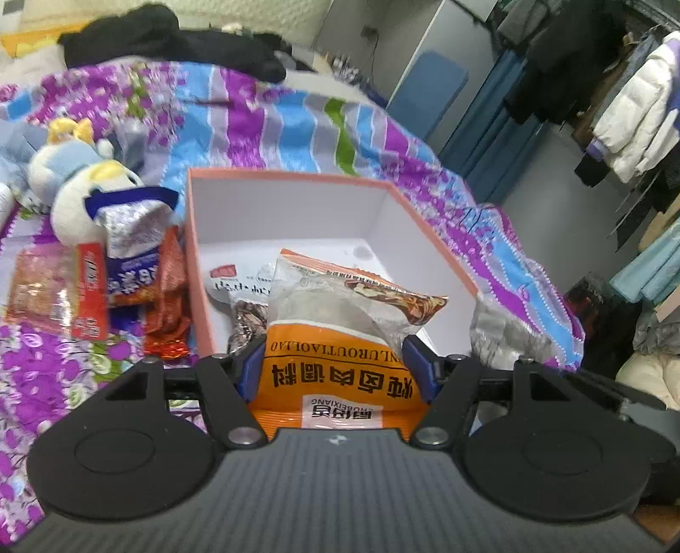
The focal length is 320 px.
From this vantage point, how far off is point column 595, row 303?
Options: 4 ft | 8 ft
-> 4 ft
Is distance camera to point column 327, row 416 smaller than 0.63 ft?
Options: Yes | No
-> Yes
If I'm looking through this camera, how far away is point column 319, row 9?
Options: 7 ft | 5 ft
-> 5 ft
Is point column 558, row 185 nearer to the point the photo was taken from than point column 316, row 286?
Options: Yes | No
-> No
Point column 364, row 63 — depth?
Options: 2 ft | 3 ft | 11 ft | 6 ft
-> 6 ft
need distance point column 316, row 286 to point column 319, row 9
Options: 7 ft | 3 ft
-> 7 ft
